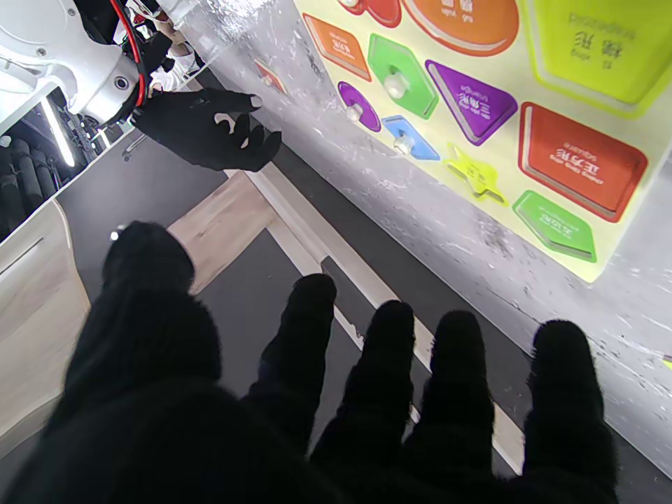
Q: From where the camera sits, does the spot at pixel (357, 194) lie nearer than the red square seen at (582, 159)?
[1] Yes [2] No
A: [2]
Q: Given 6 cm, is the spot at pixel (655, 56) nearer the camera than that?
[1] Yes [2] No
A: [2]
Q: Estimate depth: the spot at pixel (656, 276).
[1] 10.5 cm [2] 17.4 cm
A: [2]
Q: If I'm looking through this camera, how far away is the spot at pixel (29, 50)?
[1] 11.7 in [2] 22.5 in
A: [1]
